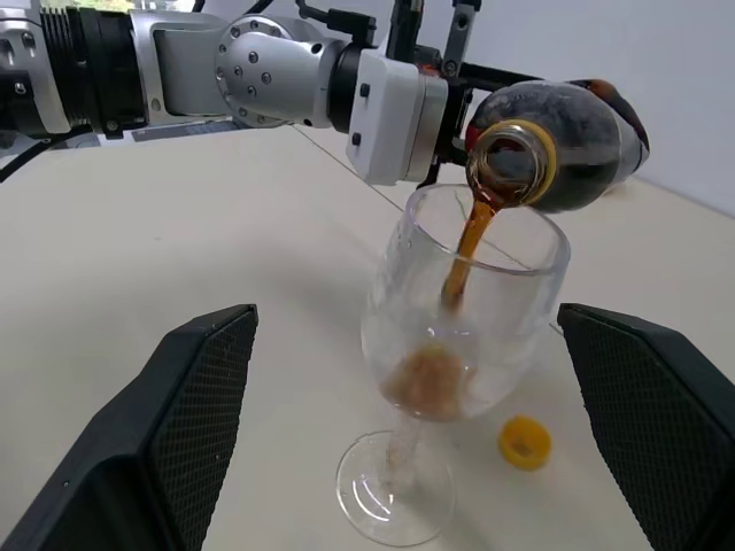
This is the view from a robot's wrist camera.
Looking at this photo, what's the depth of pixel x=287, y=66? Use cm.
23.0 cm
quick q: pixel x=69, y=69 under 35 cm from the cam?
Yes
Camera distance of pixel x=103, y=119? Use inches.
9.3 in
